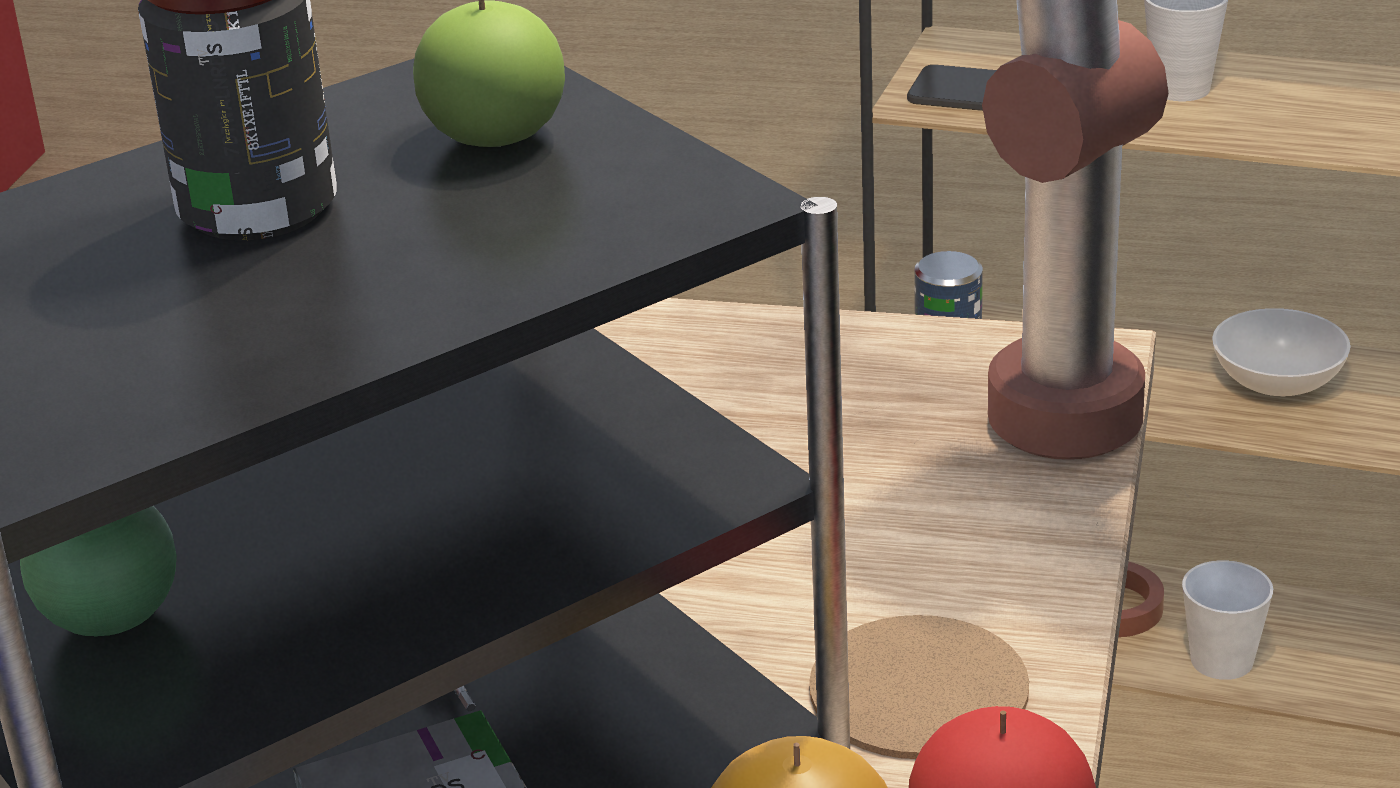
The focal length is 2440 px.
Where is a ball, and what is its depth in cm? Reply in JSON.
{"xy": [104, 575], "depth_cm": 92.0}
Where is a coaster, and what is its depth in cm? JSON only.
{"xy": [923, 679], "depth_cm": 113.0}
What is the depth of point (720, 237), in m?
0.93
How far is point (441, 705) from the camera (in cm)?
111.6
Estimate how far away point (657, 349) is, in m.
1.41
